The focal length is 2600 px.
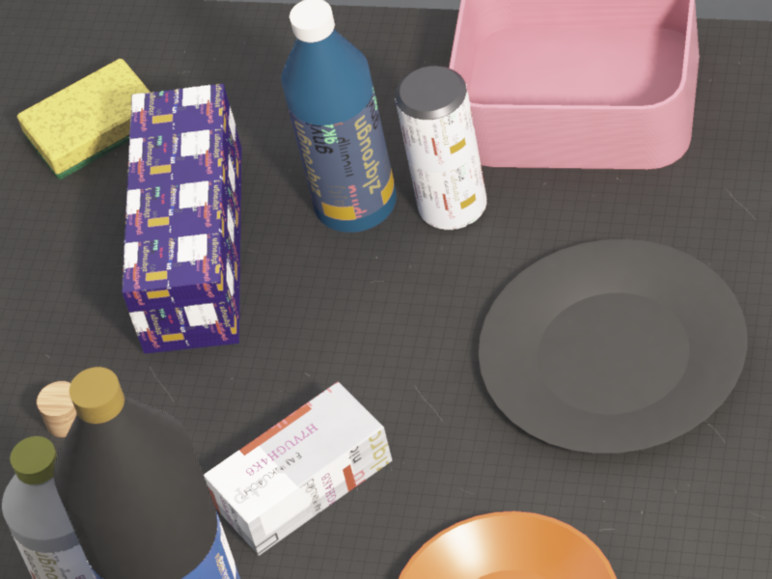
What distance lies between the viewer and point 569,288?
1.924 metres

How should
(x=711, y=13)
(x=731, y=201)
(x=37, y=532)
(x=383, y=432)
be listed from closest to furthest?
(x=37, y=532) → (x=383, y=432) → (x=731, y=201) → (x=711, y=13)

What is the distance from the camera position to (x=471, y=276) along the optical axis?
1.956 meters

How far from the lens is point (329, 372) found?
1918mm

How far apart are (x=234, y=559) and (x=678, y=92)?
48.5 cm

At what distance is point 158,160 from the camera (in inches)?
77.64

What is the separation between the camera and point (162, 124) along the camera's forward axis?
78.53 inches

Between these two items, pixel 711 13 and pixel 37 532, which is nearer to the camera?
pixel 37 532

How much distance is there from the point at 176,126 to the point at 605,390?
15.54 inches

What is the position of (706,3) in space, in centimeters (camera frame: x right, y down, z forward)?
(40.3, -36.0, 326.7)

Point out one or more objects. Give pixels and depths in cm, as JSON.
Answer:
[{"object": "box", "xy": [183, 220], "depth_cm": 193.1}, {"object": "sponge", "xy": [83, 119], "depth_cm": 208.1}]

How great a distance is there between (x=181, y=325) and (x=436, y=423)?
207 mm

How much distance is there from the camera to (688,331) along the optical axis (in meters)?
1.888

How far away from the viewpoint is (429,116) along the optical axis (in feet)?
6.182

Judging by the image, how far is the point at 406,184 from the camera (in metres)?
2.022

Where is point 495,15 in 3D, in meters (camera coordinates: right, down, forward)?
(0.088, -0.220, 2.094)

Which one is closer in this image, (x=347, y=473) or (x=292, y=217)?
(x=347, y=473)

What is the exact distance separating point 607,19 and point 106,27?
0.423 meters
